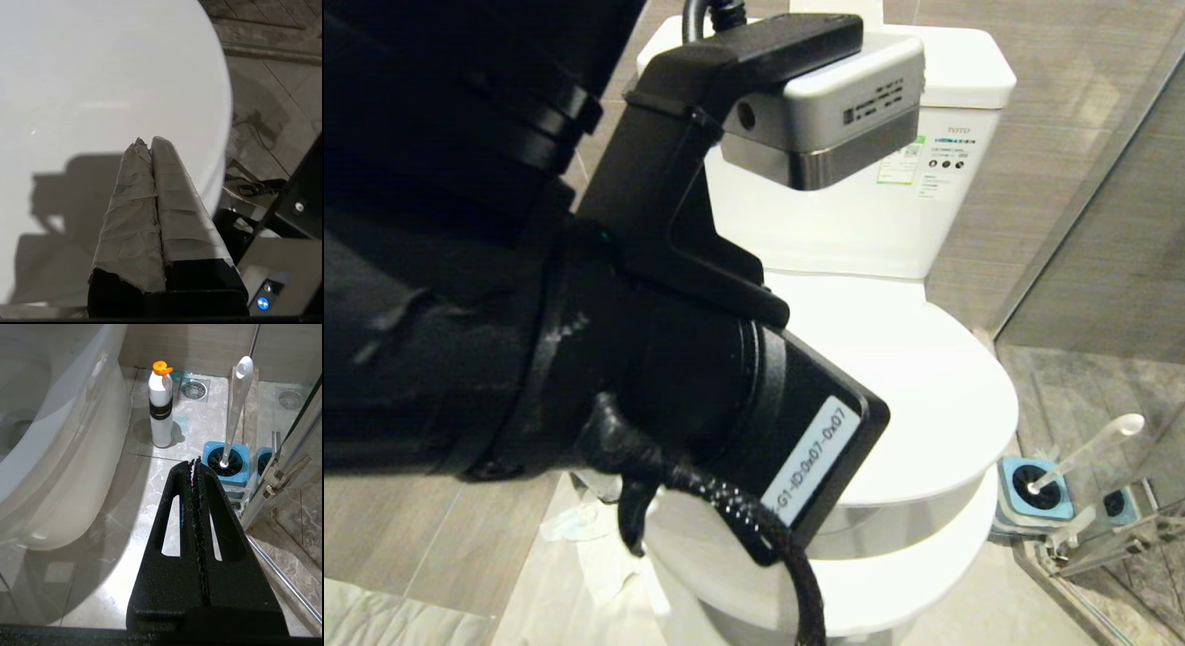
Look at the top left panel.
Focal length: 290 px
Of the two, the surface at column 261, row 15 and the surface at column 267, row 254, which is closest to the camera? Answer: surface at column 267, row 254
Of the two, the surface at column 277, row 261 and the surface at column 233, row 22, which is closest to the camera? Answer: surface at column 277, row 261
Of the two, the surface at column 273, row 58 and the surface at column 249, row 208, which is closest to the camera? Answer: surface at column 249, row 208
